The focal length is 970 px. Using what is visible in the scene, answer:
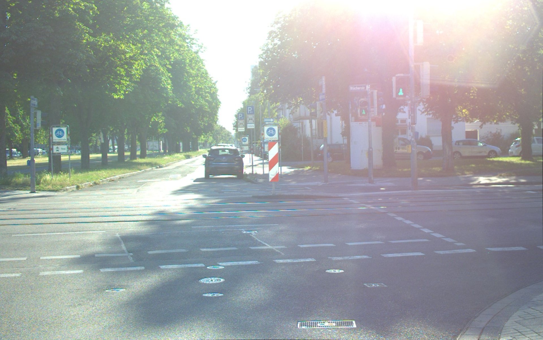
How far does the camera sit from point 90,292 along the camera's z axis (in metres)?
10.0

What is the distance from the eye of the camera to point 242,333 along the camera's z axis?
7.94 m

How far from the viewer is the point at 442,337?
301 inches

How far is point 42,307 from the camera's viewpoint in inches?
362

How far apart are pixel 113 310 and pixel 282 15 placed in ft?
164

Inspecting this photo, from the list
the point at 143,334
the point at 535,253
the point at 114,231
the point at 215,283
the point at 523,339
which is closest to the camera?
the point at 523,339

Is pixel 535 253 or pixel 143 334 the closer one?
pixel 143 334

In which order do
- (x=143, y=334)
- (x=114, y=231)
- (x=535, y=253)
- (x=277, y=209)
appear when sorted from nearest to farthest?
(x=143, y=334) < (x=535, y=253) < (x=114, y=231) < (x=277, y=209)

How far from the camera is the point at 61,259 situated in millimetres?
12689

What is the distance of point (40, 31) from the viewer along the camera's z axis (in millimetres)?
36149

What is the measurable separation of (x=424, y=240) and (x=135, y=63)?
41.0m

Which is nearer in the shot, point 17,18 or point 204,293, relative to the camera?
point 204,293

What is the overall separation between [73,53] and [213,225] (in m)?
21.9

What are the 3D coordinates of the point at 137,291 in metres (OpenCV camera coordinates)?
(-1.37, 1.28, 10.02)

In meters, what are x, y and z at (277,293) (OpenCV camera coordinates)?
(0.07, 1.27, 9.85)

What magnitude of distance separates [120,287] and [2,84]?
2724 cm

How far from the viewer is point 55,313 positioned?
8.88 m

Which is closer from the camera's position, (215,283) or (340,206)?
(215,283)

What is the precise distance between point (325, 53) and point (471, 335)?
3752 centimetres

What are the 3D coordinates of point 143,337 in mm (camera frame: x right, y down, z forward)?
(-1021, 1371, 7832)

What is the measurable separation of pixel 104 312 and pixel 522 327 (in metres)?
3.77

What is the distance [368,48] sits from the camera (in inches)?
1448

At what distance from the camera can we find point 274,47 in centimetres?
5466
